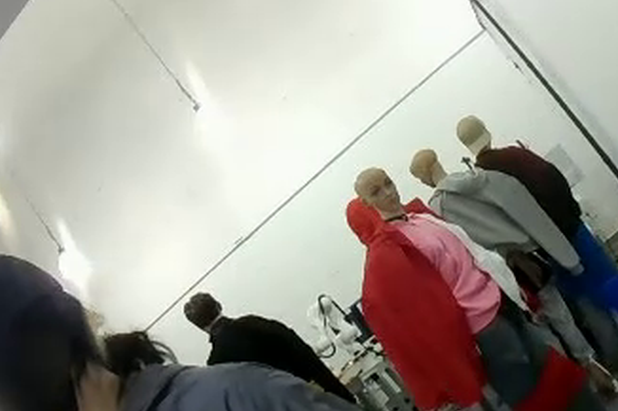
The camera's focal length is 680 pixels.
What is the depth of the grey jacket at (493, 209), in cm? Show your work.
True span ≈ 79.4 cm
Opposite edges: (448, 176), (574, 267)
Apparent span = √((574 - 448)² + (267 - 176)²) = 155 px
Distance = focal length × true span / apparent span = 680 × 79.4 / 155 = 348.3 cm
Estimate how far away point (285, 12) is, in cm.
509.7
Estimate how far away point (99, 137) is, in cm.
547.4
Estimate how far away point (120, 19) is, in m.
5.239
